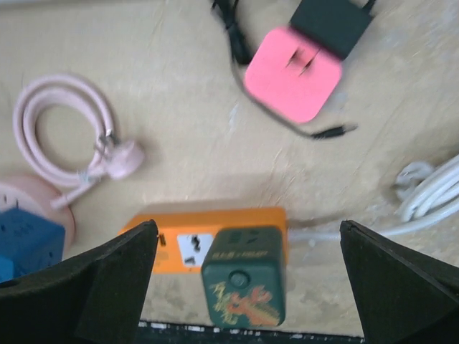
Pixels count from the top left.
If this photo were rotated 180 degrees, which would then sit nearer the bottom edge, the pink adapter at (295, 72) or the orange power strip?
The pink adapter.
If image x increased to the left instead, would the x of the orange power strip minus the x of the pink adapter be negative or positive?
Positive.
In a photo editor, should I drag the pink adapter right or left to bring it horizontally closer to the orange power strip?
Left.
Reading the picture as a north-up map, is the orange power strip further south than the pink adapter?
Yes.
